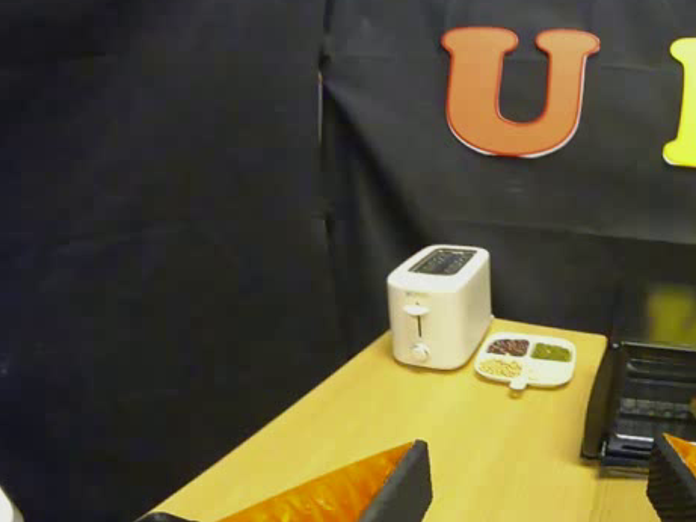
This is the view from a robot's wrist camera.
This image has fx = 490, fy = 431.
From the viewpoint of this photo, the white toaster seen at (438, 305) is 62.8 centimeters away.
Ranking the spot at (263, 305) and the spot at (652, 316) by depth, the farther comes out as the spot at (263, 305).
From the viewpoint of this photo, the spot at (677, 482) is 9.3 centimeters away.
